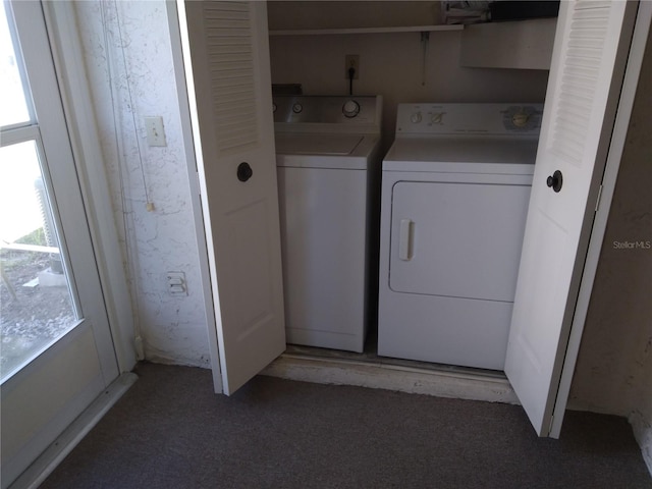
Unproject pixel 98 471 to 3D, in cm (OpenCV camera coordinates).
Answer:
(-79, 79, 165)

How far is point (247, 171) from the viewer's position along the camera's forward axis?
1675 mm

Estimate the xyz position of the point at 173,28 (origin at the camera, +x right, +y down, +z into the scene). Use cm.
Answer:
(-44, -63, 137)

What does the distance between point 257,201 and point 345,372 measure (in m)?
0.84

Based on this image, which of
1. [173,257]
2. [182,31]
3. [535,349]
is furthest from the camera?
[173,257]

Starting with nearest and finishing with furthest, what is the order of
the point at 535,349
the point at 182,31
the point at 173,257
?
the point at 182,31 < the point at 535,349 < the point at 173,257

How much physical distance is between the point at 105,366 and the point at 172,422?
405mm

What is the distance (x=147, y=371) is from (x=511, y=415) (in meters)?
1.57

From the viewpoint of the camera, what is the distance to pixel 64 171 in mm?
1713

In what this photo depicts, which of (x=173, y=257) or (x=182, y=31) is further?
(x=173, y=257)

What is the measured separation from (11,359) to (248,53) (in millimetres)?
1292

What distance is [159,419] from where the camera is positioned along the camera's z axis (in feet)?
6.15

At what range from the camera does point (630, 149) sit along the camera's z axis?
1473 millimetres

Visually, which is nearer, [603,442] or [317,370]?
[603,442]

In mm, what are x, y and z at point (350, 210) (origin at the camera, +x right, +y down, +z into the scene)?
(99, -136, 1879)

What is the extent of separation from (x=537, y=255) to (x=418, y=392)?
77cm

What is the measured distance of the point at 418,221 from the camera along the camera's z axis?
183 centimetres

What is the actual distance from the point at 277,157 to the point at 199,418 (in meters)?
1.08

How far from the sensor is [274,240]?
75.5 inches

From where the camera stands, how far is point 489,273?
184 cm

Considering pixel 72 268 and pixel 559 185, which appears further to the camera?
pixel 72 268

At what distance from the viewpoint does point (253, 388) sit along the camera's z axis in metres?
2.02

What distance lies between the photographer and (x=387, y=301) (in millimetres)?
1988
